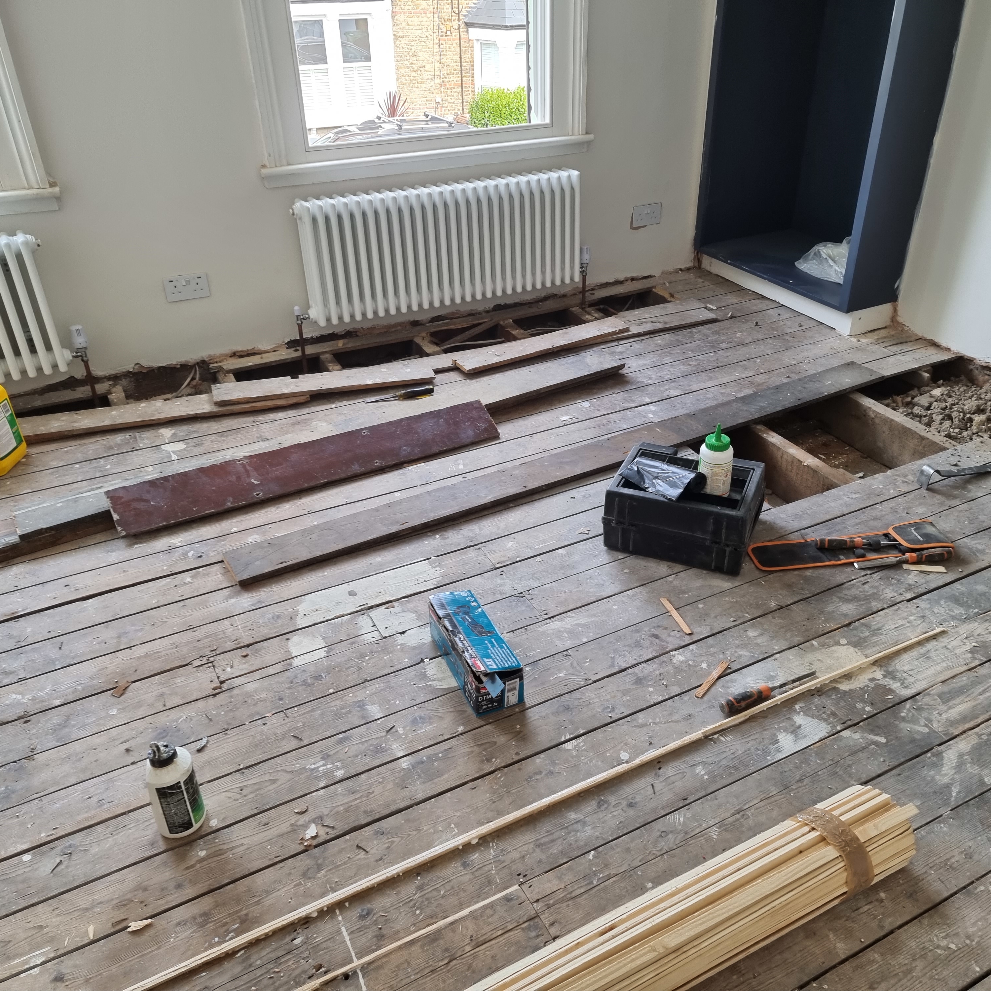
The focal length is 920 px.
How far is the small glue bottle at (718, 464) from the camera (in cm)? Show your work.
Opposite edges: (719, 423), (713, 495)
Real size ≈ 18.5 cm
Apparent size = sqrt((719 - 713)^2 + (495 - 423)^2) = 72 px
Depth = focal length * real size / apparent size = 920 * 18.5 / 72 = 236.4 cm
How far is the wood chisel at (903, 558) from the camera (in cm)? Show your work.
Opposite edges: (853, 566), (943, 566)
Real size ≈ 22.9 cm
Apparent size = 943 - 853 = 90 px
Depth = focal length * real size / apparent size = 920 * 22.9 / 90 = 234.1 cm
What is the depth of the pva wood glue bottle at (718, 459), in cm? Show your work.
Opposite edges: (719, 423), (713, 494)
Real size ≈ 18.5 cm
Apparent size = sqrt((719 - 713)^2 + (494 - 423)^2) = 71 px
Depth = focal length * real size / apparent size = 920 * 18.5 / 71 = 239.7 cm
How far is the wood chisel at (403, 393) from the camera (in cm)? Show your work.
Opposite edges: (363, 400), (434, 390)
Real size ≈ 24.3 cm
Apparent size = sqrt((434 - 363)^2 + (400 - 390)^2) = 72 px
Depth = focal length * real size / apparent size = 920 * 24.3 / 72 = 310.5 cm
